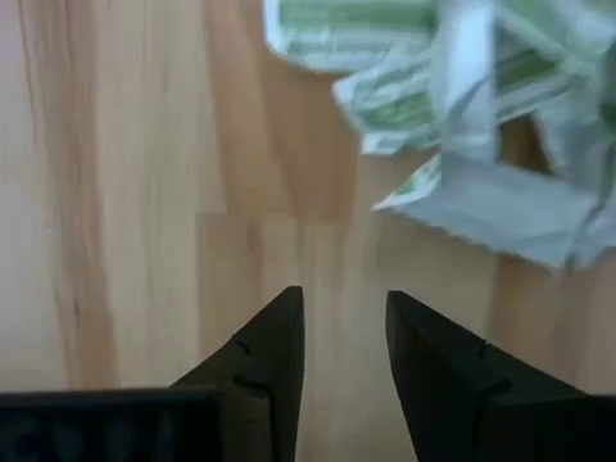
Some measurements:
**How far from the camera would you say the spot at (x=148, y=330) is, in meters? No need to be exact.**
The spot at (x=148, y=330) sits about 0.13 m away.

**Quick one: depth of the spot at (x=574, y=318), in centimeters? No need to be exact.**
The spot at (x=574, y=318) sits about 12 cm away.

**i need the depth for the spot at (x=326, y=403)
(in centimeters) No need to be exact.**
The spot at (x=326, y=403) sits about 13 cm away.

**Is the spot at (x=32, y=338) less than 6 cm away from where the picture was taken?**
no

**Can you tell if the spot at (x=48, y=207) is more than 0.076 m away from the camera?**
yes

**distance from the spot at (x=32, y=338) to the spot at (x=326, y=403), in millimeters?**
Around 96 mm, point to point.

